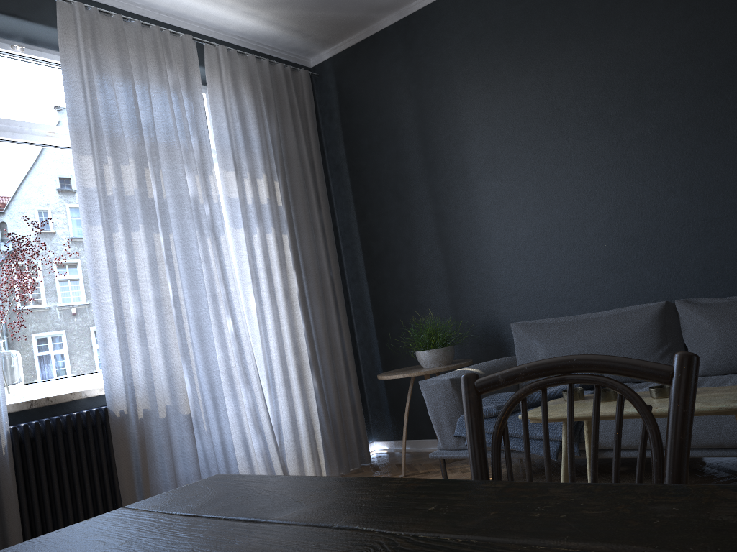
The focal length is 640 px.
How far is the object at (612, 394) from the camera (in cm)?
205.6
